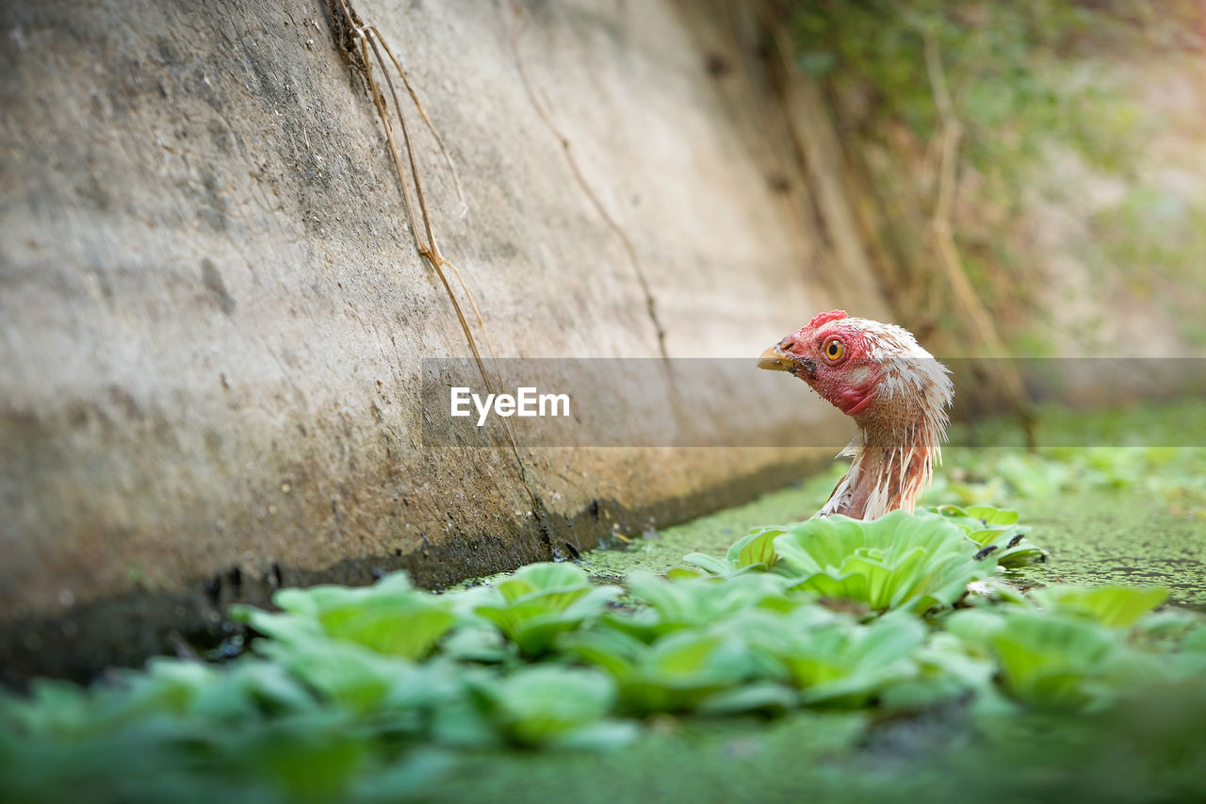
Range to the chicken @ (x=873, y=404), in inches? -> 27.7 in
